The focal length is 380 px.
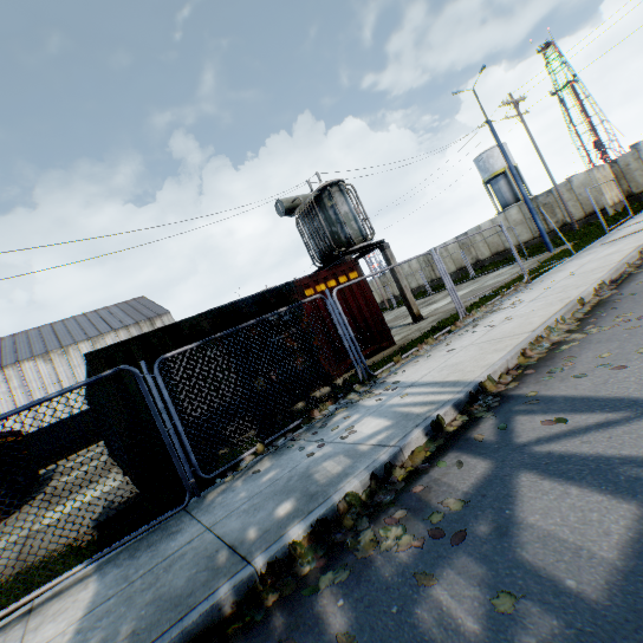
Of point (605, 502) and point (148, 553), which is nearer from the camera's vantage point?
point (605, 502)

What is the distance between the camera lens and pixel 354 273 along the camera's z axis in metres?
11.8

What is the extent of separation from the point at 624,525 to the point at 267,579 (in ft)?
8.63

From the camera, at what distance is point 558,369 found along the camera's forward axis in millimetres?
5051

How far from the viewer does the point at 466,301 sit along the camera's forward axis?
587 inches

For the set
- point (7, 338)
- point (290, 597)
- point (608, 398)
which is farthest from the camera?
point (7, 338)

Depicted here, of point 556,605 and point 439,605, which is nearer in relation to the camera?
point 556,605

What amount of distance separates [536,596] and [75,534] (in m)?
7.58

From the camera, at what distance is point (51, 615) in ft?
13.5

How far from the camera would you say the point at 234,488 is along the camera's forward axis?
5461mm

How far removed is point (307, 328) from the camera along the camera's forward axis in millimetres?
10472

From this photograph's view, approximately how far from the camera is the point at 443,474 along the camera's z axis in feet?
12.5

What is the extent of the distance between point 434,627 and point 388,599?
16.0 inches

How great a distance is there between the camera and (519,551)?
8.24 feet

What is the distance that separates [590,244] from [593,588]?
59.1 ft

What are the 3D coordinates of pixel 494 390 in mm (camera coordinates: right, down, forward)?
(2374, 937, 5273)

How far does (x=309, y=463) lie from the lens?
201 inches

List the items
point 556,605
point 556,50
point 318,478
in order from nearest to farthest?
point 556,605 → point 318,478 → point 556,50

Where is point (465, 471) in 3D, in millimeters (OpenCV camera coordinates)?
(1365, 1414, 3693)

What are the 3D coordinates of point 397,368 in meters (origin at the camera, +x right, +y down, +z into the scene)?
(1.70, 1.02, 8.52)

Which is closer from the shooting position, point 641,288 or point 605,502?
point 605,502

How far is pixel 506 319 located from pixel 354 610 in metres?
7.26

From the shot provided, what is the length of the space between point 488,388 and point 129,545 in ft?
17.3
